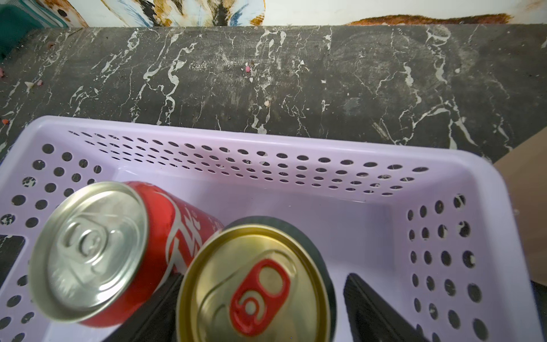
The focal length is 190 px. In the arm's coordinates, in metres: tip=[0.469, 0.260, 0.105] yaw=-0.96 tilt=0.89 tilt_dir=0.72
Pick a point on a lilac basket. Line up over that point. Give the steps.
Lilac basket: at (403, 215)
Where the gripper would land: (266, 282)
Error right in the image ≈ 0.108 m
Error up in the image ≈ 0.044 m
Image right, in the arm's axes = (cos(yaw), sin(yaw)) = (cos(-0.96), sin(-0.96)) = (0.574, -0.819)
Image up, in the arm's axes = (-sin(yaw), cos(yaw)) = (0.819, 0.574)
Move = error right × image right + error up × image up = 0.108 × (0.574, -0.819) + 0.044 × (0.819, 0.574) = (0.098, -0.063) m
New position = tip + move = (0.469, 0.260) + (0.098, -0.063) = (0.567, 0.197) m
Length of the move = √(0.098² + (-0.063)²) = 0.117 m
Lined up already (within 0.02 m)? 0.117 ≥ 0.02, so no
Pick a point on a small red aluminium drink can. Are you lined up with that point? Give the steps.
Small red aluminium drink can: at (122, 234)
Where the gripper would land: (266, 282)
Error right in the image ≈ -0.063 m
Error up in the image ≈ 0.018 m
Image right, in the arm's axes = (cos(yaw), sin(yaw)) = (cos(-0.96), sin(-0.96)) = (0.574, -0.819)
Image up, in the arm's axes = (-sin(yaw), cos(yaw)) = (0.819, 0.574)
Move = error right × image right + error up × image up = -0.063 × (0.574, -0.819) + 0.018 × (0.819, 0.574) = (-0.021, 0.062) m
New position = tip + move = (0.469, 0.260) + (-0.021, 0.062) = (0.448, 0.322) m
Length of the move = √((-0.021)² + 0.062²) = 0.065 m
Lined up (within 0.02 m)? 0.065 ≥ 0.02, so no
